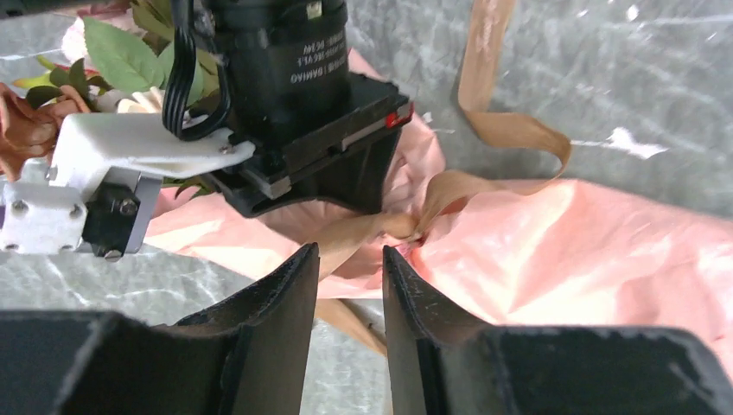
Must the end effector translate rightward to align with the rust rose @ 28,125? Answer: Nope.
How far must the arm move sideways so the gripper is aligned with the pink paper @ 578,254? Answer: 126 millimeters right.
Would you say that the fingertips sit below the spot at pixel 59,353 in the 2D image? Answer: Nope.
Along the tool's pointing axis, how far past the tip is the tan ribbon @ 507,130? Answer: 115 millimeters.
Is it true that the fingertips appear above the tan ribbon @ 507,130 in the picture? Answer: Nope.
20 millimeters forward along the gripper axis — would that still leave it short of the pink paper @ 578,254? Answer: Yep.
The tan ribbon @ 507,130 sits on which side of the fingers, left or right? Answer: Right.
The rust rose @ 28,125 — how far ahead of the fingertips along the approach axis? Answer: 93 millimeters.
